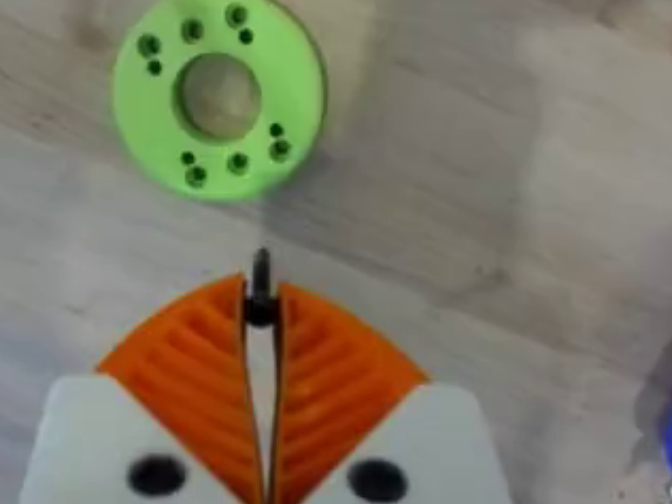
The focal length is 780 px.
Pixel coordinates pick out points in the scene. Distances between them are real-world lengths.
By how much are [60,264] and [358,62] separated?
17.1 cm

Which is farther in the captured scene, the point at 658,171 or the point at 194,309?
the point at 658,171

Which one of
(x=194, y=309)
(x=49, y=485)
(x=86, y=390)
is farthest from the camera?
(x=194, y=309)

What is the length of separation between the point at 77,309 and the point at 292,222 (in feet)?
0.382

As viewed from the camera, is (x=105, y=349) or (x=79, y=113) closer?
(x=79, y=113)

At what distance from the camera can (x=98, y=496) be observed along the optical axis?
0.406ft

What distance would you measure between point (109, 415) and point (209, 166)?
203mm

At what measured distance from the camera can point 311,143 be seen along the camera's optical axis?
33.4 centimetres

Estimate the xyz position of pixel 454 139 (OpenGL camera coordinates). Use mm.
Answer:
(52, 50, -357)

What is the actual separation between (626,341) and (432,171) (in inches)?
5.10

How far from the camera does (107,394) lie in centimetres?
14.9

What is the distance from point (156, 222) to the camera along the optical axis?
0.364 m

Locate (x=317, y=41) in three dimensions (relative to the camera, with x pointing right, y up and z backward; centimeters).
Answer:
(-0.8, 9.1, -33.9)

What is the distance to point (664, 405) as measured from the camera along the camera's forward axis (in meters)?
0.408

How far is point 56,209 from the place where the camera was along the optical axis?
14.12 inches

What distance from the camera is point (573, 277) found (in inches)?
15.04

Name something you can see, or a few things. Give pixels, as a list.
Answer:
- screw [258,281]

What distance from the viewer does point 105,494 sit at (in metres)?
0.125
